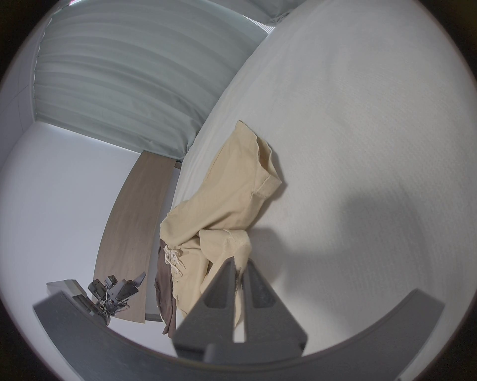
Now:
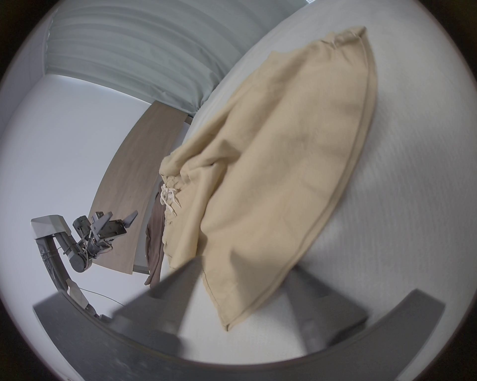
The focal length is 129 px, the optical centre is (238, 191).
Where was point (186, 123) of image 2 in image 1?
[176, 168]
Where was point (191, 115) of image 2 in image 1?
[180, 161]
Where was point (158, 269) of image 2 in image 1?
[173, 321]
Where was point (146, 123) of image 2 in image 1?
[138, 175]
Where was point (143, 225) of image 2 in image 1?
[150, 277]
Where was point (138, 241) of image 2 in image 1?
[147, 291]
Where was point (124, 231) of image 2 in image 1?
[136, 290]
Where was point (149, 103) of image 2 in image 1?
[138, 153]
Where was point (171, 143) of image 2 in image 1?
[165, 191]
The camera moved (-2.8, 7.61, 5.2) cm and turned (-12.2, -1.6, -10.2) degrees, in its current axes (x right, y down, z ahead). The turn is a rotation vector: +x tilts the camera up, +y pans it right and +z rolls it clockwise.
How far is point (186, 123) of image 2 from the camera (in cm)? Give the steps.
In image 1: (176, 168)
Lens distortion: too large to triangulate
Depth ≈ 119.4 cm
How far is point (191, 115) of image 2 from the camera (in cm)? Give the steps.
In image 1: (180, 161)
Lens distortion: too large to triangulate
Depth ≈ 121.2 cm
